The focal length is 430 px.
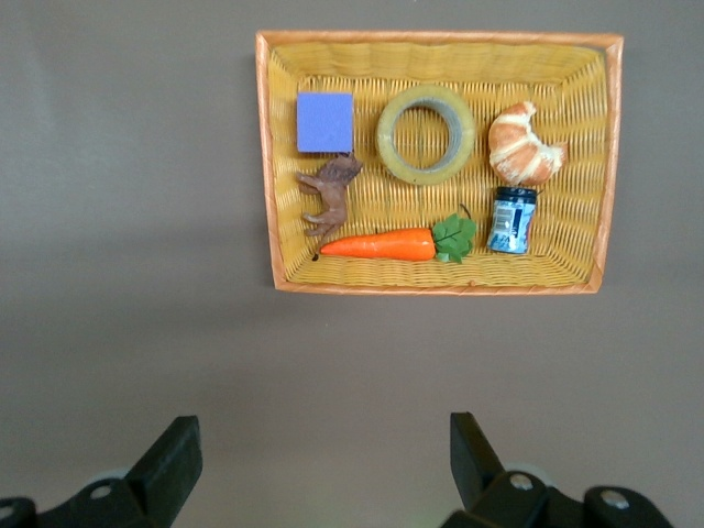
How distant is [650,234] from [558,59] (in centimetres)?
26.3

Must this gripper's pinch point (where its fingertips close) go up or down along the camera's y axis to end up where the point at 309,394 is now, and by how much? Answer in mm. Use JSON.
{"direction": "down", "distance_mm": 120}

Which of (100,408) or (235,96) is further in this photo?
(100,408)

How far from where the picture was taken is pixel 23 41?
0.497 m

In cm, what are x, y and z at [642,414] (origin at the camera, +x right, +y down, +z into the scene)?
(41.6, 21.4, 60.8)

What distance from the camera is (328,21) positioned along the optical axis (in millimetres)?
498

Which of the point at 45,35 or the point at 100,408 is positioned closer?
the point at 45,35

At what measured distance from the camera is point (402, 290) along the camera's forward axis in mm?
500

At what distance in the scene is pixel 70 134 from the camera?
520mm

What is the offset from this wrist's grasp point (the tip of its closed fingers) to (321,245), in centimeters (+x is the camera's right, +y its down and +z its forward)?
(-3.0, -8.5, 37.5)

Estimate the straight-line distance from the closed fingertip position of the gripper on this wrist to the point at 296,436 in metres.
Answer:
0.487

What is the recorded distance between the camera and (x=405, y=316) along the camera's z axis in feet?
1.882

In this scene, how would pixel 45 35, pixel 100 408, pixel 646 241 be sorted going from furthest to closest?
pixel 100 408 → pixel 646 241 → pixel 45 35

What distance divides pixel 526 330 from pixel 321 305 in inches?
11.05

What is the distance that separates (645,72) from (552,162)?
0.168 metres

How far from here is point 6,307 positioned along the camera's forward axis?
56.5 cm

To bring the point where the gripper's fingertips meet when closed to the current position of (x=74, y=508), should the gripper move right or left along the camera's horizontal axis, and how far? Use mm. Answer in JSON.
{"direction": "left", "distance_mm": 54}

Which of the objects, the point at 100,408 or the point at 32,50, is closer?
the point at 32,50

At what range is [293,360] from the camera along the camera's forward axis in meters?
0.585

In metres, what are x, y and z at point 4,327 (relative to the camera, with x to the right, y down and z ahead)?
(-0.473, 0.083, 0.570)

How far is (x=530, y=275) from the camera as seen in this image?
522 mm

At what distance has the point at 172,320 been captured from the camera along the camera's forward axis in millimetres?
572

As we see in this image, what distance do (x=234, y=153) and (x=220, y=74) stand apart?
93mm

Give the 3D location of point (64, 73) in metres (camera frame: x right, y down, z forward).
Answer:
(-0.347, -0.231, 0.505)

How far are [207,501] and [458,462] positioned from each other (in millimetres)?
621

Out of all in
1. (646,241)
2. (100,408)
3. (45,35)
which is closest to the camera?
(45,35)

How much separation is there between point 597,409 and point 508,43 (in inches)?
19.89
